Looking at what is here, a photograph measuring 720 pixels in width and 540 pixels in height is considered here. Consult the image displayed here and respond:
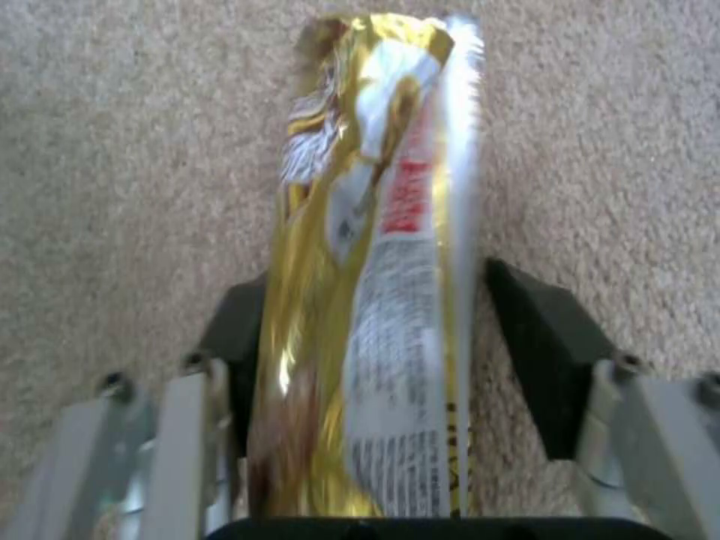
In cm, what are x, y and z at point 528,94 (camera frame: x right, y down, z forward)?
(6.5, -5.1, 14.1)

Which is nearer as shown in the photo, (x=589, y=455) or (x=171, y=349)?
(x=589, y=455)

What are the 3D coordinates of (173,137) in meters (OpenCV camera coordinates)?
(-0.071, -0.037, 0.137)

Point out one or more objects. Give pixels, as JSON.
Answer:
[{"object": "gold snack wrapper", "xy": [375, 271]}]

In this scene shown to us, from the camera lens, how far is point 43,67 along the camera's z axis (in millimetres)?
140

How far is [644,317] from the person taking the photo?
127 mm

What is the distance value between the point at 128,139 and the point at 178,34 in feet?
0.12

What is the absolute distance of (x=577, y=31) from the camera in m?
0.15

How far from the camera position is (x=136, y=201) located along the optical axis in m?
0.13

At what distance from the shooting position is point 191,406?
0.242 ft

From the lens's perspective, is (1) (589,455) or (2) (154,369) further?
(2) (154,369)

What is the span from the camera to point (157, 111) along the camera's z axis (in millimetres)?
138

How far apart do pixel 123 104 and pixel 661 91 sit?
20.9 cm

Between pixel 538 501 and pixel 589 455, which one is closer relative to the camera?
pixel 589 455

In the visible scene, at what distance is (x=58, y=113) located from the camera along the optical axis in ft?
0.45

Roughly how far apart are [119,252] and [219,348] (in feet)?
0.22

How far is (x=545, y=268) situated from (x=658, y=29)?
0.09m

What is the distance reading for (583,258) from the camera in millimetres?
130
